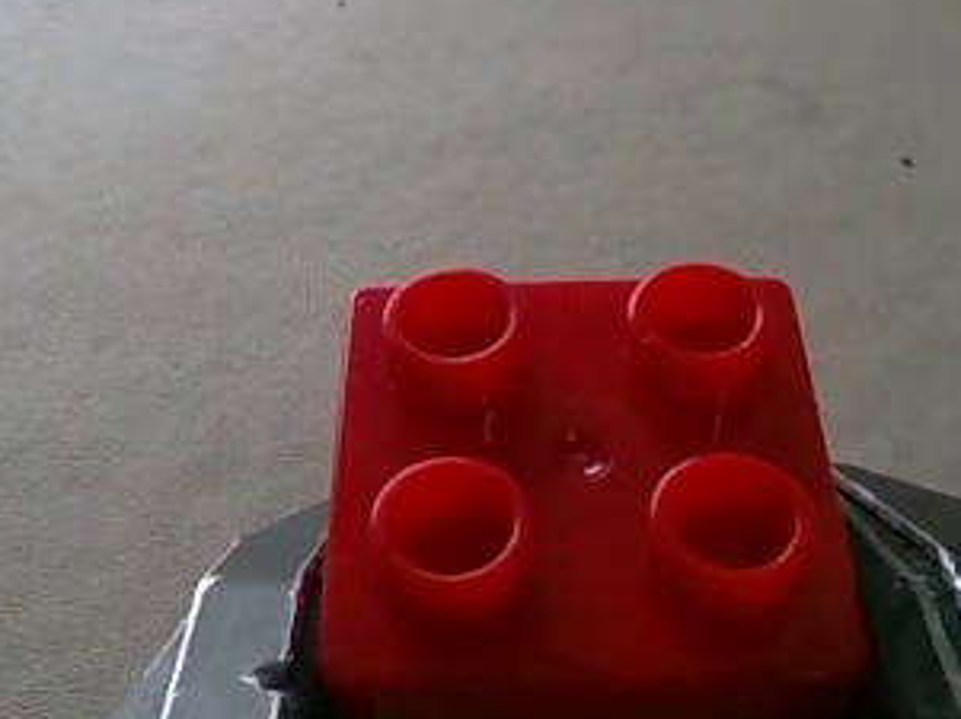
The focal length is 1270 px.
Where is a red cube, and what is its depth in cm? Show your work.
Pixel: (592, 637)
Edge pixels: (325, 593), (854, 578)
Apparent span = sqrt((854 - 325)**2 + (593 - 578)**2) = 529 px
Actual span ~ 3.0 cm
Depth = focal length * actual span / apparent span = 1270 * 3.0 / 529 = 7.2 cm
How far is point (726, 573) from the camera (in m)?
0.07
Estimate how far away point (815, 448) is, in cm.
7.8
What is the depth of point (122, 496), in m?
0.12
